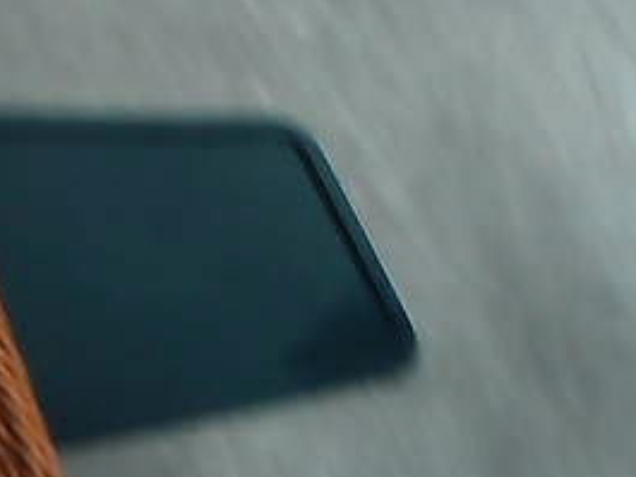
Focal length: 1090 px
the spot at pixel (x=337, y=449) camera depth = 49.9 cm.
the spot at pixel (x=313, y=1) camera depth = 71.5 cm.
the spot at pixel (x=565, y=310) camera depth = 68.7 cm.
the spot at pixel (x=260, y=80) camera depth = 62.9 cm.
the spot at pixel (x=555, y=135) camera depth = 81.3 cm.
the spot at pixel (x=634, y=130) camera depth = 89.7 cm.
